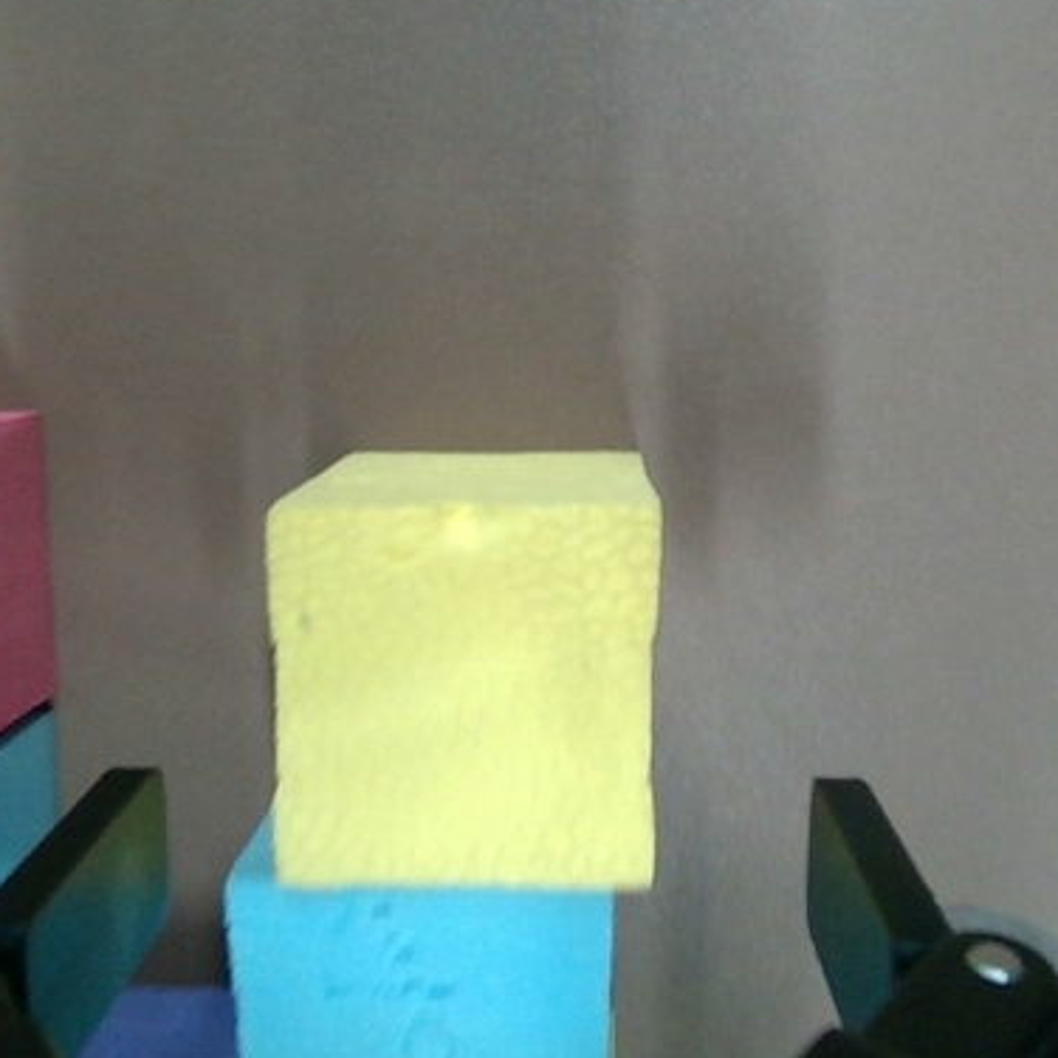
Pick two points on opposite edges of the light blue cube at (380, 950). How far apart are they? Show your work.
Physical span ≈ 6.0 cm
Edges: (227, 950), (613, 950)
Span in pixels = 613 − 227 = 386 px
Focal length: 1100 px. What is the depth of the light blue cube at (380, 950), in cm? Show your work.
Distance from the camera = focal length × physical span / span in pixels = 1100 × 6.0 / 386 = 17.1 cm
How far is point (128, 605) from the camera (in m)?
0.226
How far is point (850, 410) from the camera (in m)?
0.220
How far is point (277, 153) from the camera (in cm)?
21.7
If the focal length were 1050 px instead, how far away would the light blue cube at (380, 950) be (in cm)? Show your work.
Distance from the camera = focal length × physical span / span in pixels = 1050 × 6.0 / 386 = 16.3 cm
